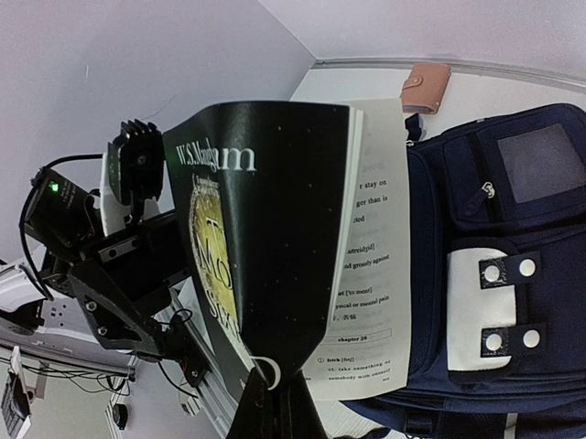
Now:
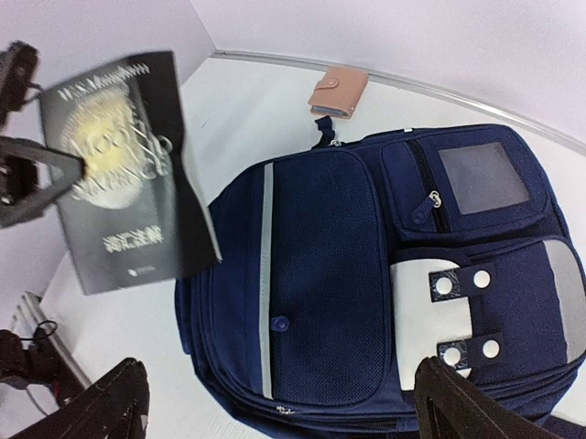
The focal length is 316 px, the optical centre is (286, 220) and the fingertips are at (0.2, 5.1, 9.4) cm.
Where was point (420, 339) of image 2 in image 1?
[467, 324]
